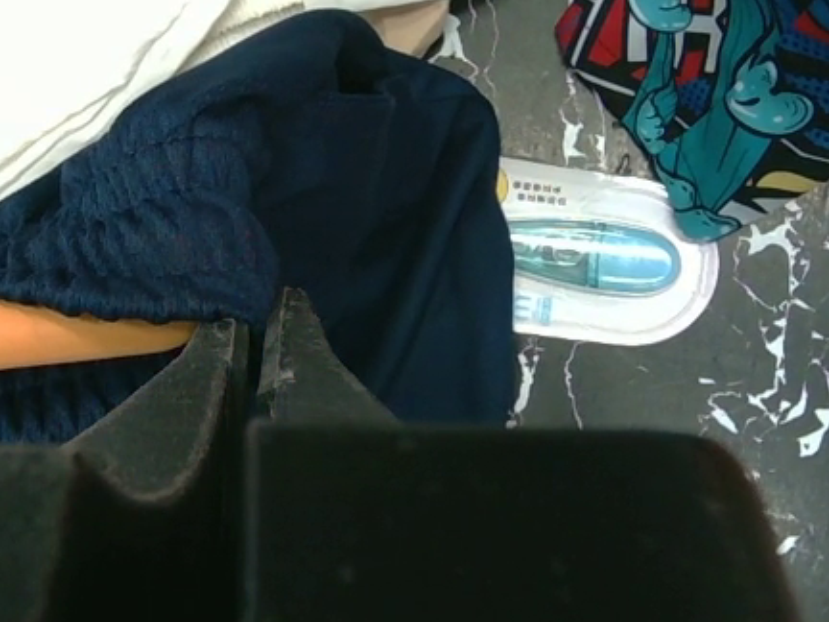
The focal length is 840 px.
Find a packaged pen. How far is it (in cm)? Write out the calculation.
Position in the image: (615, 277)
Edges: (512, 245), (716, 274)
Size in the image = √((716 − 512)² + (274 − 245)²) = 206 px
Actual size ≈ 8.3 cm
Depth = focal length × actual size ÷ size in the image = 840 × 8.3 ÷ 206 = 33.8 cm
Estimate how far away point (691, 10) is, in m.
0.317
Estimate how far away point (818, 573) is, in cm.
32.9
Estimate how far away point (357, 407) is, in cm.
8.7
